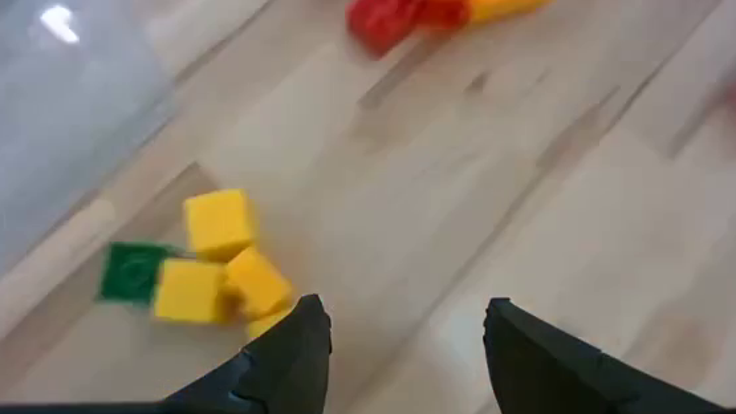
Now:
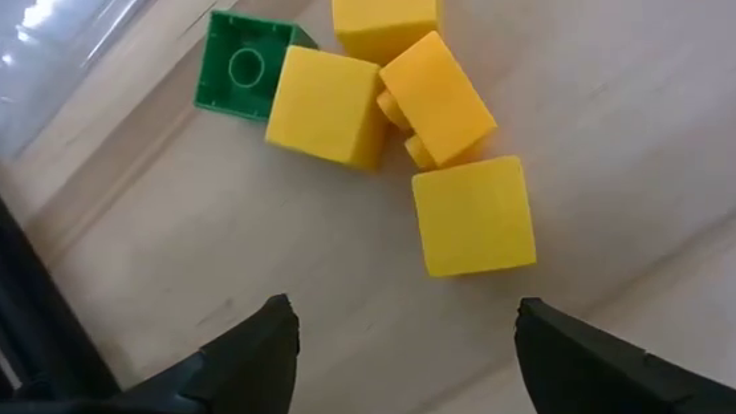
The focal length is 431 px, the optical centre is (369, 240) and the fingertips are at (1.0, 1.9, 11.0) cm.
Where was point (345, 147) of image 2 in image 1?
[205, 315]
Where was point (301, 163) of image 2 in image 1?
[169, 330]
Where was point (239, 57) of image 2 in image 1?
[129, 267]
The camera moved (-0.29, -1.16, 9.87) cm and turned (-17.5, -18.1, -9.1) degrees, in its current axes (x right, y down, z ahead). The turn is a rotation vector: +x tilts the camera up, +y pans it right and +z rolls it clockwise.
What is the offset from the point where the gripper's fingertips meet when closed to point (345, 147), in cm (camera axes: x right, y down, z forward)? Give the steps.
Match in image 1: (205, 315)
Lens distortion: small
Without the rotation = (205, 315) rotated by (17.5, 18.1, 9.1) degrees = (350, 166)
Parallax in y = 166 - 147 = 19 px
Pixels from centre = 166 - 240 = -74 px
Depth = (focal length * move down - pixels from centre * move ahead) / parallax = (431 * (-1.16) - (-74) * 9.87) / 19 = (-499.96 - (-730.38)) / 19 = 230.42 / 19 = 12.1 cm
Right of the camera = (x - centre x) * depth / focal length = (345 - 369) * 12.1 / 431 = -0.7 cm
Down from the camera = (y - centre y) * depth / focal length = (147 - 240) * 12.1 / 431 = -2.6 cm
From the fingertips = (right, down, depth) - fingertips = (-0.7, -2.6, 12.1) - (1.0, 1.9, 11.0) = (-1.7, -4.5, 1.1) cm
Between the fingers? no
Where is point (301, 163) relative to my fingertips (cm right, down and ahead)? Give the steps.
Match in image 1: (169, 330)
Lens distortion: small, but there's too little parallax to triangulate reliably
Depth ≈ 16.1 cm
Right of the camera = (x - centre x) * depth / focal length = (301 - 369) * 16.1 / 431 = -2.5 cm
Down from the camera = (y - centre y) * depth / focal length = (163 - 240) * 16.1 / 431 = -2.9 cm
From the fingertips = (right, down, depth) - fingertips = (-2.5, -2.9, 16.1) - (1.0, 1.9, 11.0) = (-3.5, -4.8, 5.1) cm
Between the fingers? no
